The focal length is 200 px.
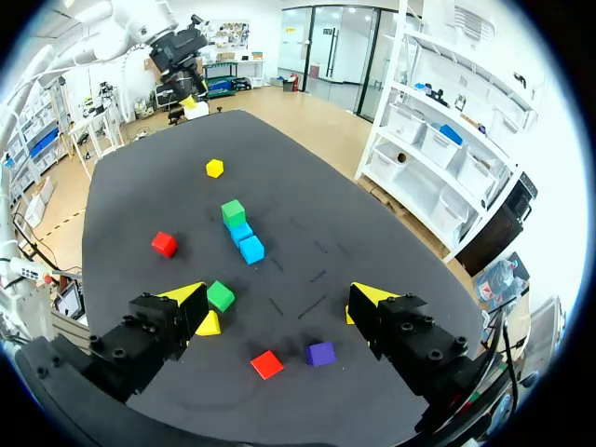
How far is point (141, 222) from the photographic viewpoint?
341 mm

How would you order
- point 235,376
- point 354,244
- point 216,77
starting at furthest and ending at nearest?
1. point 216,77
2. point 354,244
3. point 235,376

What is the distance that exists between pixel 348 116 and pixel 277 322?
3374mm

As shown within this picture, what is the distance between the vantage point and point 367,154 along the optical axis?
1510 mm

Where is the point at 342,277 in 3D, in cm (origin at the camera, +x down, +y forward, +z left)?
(10.2, 31.4, -9.6)

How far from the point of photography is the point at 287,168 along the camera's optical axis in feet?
1.635

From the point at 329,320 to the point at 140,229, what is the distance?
397 mm

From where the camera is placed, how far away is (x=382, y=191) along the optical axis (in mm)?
1587

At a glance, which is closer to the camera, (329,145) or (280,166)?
(280,166)

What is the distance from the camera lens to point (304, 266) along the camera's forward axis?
322 millimetres

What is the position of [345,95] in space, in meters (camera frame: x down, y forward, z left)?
(-2.244, 3.003, -1.108)

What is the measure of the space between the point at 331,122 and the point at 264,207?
265.2cm

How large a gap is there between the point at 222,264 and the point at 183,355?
0.164 m

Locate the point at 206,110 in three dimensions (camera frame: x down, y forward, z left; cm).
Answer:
(-131.8, 202.8, 97.8)

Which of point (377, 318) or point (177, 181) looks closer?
point (377, 318)

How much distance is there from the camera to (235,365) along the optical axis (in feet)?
0.675

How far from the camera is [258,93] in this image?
324.4cm

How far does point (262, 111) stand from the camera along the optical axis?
2.581 meters

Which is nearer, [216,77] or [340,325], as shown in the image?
[340,325]

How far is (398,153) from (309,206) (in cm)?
139.7

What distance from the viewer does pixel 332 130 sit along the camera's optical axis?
2.372 metres

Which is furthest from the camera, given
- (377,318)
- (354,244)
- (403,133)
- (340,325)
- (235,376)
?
(403,133)

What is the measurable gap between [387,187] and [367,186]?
0.215 metres
